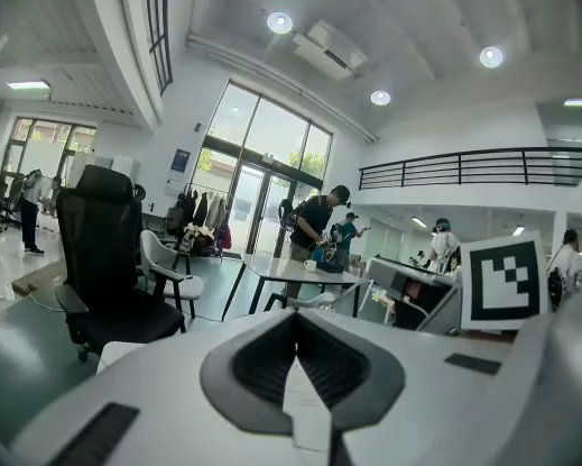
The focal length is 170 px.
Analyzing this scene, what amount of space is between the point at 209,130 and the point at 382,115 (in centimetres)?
516.4

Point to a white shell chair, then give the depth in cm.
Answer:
[165, 264], 118.2 cm

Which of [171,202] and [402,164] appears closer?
[171,202]

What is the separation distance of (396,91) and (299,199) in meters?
4.242

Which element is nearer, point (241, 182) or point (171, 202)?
point (171, 202)

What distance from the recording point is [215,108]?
300.9cm

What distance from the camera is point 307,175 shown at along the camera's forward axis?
177.51 inches

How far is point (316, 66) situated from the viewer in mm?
2927

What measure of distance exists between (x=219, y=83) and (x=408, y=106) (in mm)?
5163

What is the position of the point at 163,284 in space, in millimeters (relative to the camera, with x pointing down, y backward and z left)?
(310, -843, 747)

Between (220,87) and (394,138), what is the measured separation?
481.2 cm

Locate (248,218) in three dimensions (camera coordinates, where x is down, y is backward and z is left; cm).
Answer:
(-33.8, -389.0, 99.9)

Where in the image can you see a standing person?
(317, 229)

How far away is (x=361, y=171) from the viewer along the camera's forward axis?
502.2 cm

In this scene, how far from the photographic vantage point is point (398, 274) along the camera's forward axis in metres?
0.164

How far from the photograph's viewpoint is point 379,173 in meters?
4.452

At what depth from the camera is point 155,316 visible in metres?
0.678

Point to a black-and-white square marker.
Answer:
[502,279]

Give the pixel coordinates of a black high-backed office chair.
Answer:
[112,262]

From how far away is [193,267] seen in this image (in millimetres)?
2616

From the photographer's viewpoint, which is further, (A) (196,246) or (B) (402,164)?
(B) (402,164)
